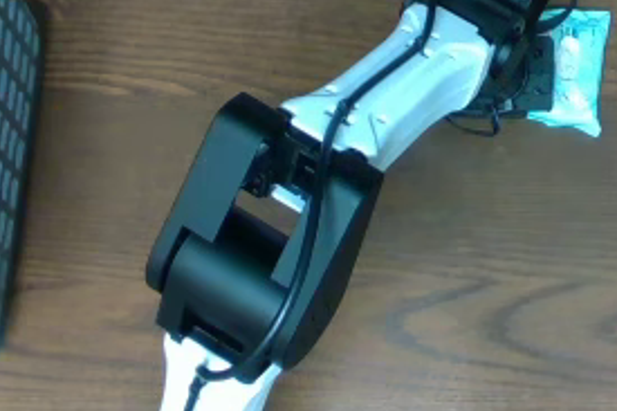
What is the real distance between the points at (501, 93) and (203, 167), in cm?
33.6
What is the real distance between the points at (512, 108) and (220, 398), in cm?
38.2
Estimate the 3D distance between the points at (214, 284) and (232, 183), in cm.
5.5
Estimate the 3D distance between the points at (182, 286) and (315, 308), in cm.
7.1
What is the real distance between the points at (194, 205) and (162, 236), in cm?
2.6
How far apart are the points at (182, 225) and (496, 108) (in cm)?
38.1
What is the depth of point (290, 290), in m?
0.522
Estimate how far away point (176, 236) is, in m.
0.536
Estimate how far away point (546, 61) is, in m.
0.860
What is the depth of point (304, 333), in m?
0.541
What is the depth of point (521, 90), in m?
0.852
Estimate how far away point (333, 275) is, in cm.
53.4
